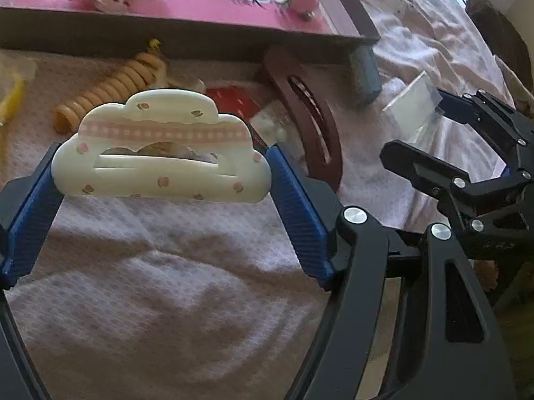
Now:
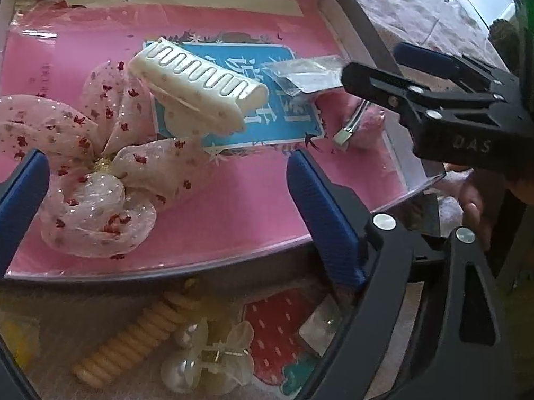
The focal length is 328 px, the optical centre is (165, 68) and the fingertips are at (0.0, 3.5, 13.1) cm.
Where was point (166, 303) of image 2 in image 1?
[136, 60]
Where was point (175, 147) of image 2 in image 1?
out of view
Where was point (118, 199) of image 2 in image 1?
out of view
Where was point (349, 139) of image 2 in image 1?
[288, 1]
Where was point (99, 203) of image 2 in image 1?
out of view
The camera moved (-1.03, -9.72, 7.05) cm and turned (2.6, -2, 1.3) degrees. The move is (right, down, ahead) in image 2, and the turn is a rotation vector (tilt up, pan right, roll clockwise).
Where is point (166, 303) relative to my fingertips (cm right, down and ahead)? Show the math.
Same point in image 1: (136, 60)
Lens distortion: too large to triangulate
Depth ~ 11.5 cm
Right of the camera ~ 0.0 cm
Down from the camera ~ 10.2 cm
From the fingertips = (right, down, depth) - fingertips = (0.0, 10.2, 11.5) - (0.0, 3.5, 13.1) = (0.0, 6.7, -1.6) cm
Between the fingers? no
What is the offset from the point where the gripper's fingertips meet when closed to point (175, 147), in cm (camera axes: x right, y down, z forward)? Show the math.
Same point in image 1: out of view, so can't triangulate
Depth ~ 15.0 cm
Right of the camera = (x - centre x) * depth / focal length = (175 - 165) * 15.0 / 328 = 0.5 cm
Down from the camera = (y - centre y) * depth / focal length = (147 - 68) * 15.0 / 328 = 3.6 cm
From the fingertips = (right, down, depth) - fingertips = (0.5, 3.6, 15.0) - (0.0, 3.5, 13.1) = (0.5, 0.1, 1.9) cm
Between the fingers? no
